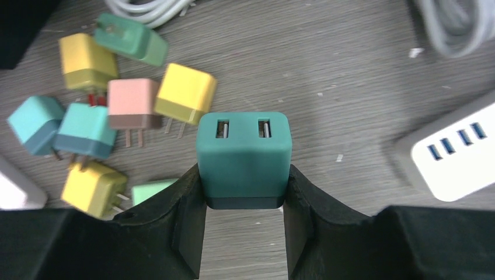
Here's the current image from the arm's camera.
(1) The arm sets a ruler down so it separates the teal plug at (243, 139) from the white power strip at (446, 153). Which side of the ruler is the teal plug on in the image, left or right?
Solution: left
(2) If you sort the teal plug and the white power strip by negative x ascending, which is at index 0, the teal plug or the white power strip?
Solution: the white power strip
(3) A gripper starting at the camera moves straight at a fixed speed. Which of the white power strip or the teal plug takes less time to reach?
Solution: the teal plug
